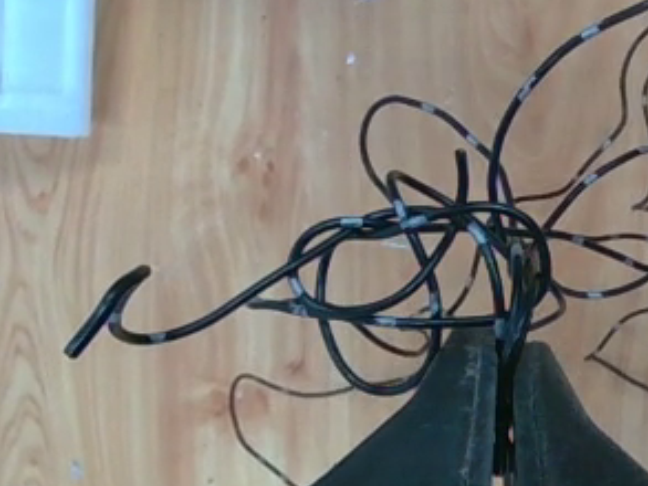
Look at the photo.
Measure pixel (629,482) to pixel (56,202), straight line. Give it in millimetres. 352 mm
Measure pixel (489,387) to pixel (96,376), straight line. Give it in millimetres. 314 mm
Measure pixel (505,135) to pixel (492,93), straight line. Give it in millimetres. 16 mm
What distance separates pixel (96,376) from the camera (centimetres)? 40.9 cm
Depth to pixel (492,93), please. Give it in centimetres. 32.5 cm
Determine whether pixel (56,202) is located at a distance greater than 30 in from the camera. no
